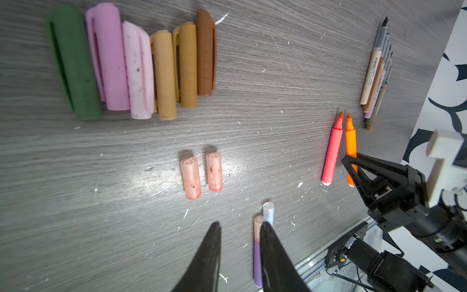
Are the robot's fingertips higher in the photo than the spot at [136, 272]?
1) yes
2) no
1
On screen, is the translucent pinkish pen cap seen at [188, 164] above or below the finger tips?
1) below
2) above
2
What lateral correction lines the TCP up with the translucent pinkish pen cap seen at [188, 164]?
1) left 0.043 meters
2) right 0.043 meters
1
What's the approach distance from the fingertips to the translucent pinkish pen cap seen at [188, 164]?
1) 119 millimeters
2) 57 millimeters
2
